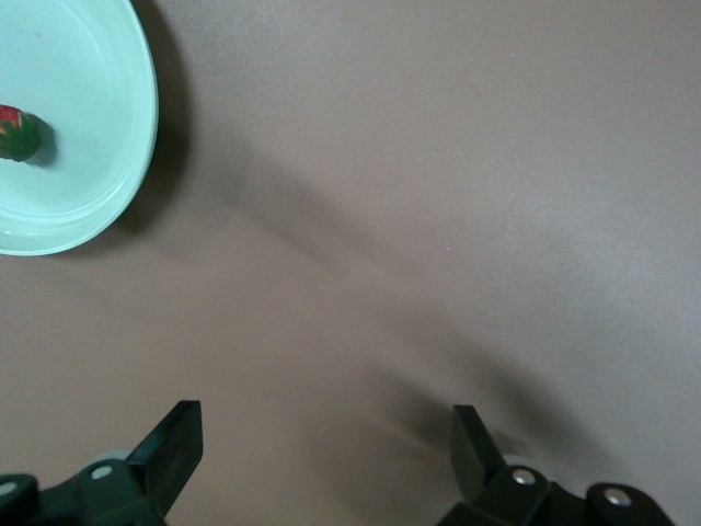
**I need to point straight at the small red strawberry. How much left/right, how much up/down?
(1) 19 cm to the right / 13 cm up (2) 19 cm to the right / 13 cm down (3) 19 cm to the left / 13 cm up (4) 19 cm to the left / 13 cm down**
(3) 19 cm to the left / 13 cm up

**I need to point straight at the plate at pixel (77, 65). How much left/right, how much up/down?
(1) 16 cm to the right / 17 cm down (2) 16 cm to the left / 17 cm up (3) 16 cm to the left / 17 cm down (4) 16 cm to the right / 17 cm up**
(2) 16 cm to the left / 17 cm up

**Quick check: fingertips to the plate, along the approach axis, how far?
(1) 20 cm (2) 10 cm (3) 5 cm**
(2) 10 cm

